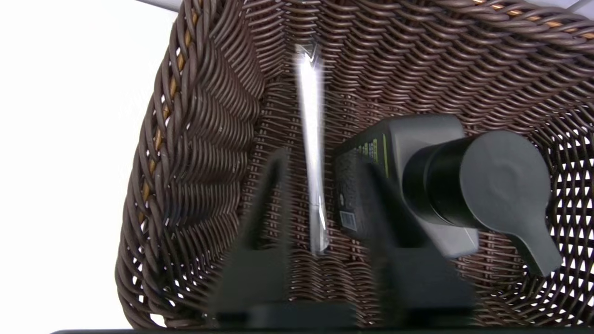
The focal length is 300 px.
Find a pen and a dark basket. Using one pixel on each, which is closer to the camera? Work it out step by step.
Pen: pixel (311, 115), depth ≈ 23.0 cm
Dark basket: pixel (153, 153), depth ≈ 12.8 cm
Depths: 12.8 < 23.0
Answer: dark basket
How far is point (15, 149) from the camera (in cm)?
22.2
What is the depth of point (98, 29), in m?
0.240
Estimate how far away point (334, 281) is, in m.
0.196
